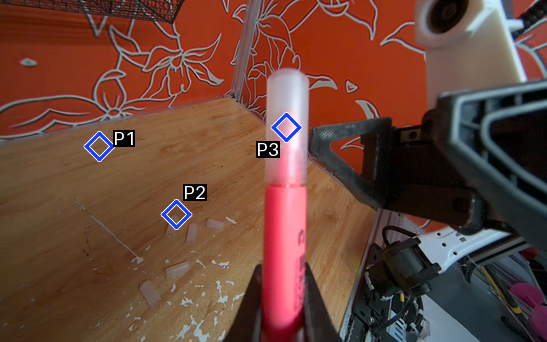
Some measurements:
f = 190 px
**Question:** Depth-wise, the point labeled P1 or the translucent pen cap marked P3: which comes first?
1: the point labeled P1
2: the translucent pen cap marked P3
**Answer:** 2

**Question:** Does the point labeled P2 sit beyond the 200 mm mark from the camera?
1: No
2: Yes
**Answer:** 2

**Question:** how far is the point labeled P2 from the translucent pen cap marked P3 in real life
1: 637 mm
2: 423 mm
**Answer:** 2

